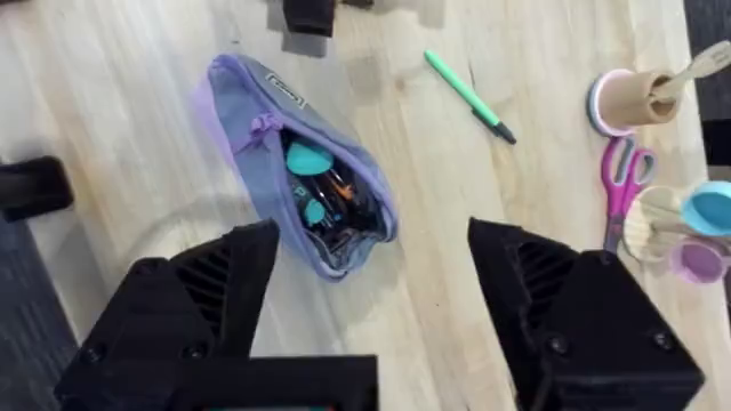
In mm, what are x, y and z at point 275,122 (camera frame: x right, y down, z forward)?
(-70, -57, 311)

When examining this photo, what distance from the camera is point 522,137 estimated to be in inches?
19.13

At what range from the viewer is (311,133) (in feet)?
1.069

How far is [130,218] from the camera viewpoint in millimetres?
383

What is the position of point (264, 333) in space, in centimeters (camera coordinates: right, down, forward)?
(-10.8, 13.7, 42.6)

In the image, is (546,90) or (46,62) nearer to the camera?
(46,62)

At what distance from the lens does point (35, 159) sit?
1.151 feet

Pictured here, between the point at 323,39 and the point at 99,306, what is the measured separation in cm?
32.9

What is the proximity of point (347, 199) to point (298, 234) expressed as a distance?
91 mm

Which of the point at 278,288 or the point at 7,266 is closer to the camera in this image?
the point at 278,288

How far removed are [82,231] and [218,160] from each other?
0.133 m

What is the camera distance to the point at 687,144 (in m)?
0.554

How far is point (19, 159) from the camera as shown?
0.356 meters

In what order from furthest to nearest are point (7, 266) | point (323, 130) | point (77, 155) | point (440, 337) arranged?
point (7, 266)
point (440, 337)
point (77, 155)
point (323, 130)

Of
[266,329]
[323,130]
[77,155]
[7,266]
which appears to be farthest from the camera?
[7,266]

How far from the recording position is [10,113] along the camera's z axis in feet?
1.152

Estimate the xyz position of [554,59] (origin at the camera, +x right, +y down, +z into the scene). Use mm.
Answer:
(215, -164, 488)

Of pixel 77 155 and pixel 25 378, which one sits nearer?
pixel 77 155

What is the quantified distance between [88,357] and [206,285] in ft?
0.127

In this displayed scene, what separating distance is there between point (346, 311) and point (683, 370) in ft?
1.218

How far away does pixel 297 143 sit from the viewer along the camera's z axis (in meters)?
0.371

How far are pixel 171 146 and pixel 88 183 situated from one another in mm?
77

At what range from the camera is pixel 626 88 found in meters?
0.464
